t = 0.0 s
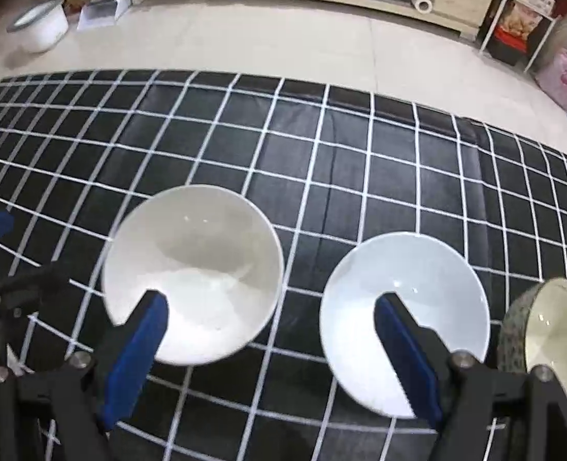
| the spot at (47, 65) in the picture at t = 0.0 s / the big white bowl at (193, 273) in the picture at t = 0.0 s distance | 1486 mm |
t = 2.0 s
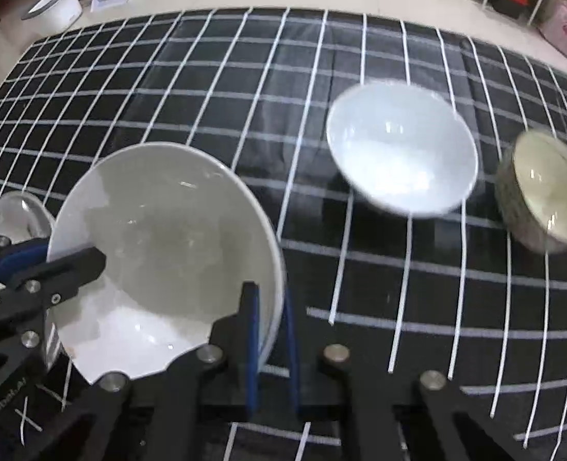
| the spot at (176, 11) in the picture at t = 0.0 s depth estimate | 1125 mm |
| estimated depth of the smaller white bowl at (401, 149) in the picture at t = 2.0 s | 247 mm |
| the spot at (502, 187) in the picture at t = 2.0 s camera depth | 208 mm |
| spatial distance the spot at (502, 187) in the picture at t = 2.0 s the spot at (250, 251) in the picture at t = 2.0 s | 208 mm |
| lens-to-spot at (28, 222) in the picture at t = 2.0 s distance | 217 mm |
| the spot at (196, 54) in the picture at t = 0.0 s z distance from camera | 985 mm |
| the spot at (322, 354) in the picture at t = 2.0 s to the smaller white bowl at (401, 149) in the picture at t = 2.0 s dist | 214 mm |
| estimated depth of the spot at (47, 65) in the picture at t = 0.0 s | 990 mm |
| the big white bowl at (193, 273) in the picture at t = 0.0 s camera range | 226 mm |
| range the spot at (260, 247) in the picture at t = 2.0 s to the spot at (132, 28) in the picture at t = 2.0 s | 431 mm |
